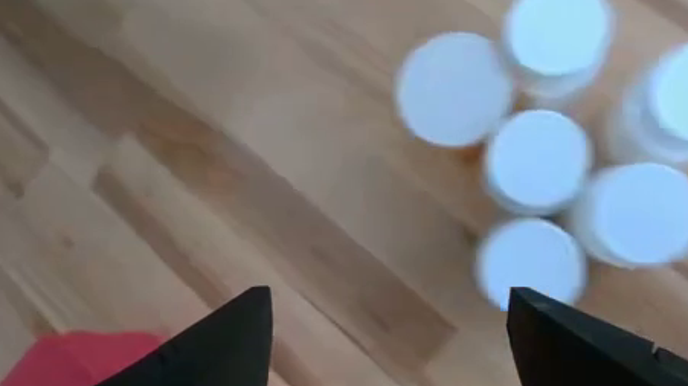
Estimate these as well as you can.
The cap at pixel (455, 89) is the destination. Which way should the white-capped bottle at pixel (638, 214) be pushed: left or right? left
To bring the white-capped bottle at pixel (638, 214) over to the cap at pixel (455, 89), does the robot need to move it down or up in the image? up
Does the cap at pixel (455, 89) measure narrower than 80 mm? Yep
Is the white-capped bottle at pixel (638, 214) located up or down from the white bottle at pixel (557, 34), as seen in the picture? down
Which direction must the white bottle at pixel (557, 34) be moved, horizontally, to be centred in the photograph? left
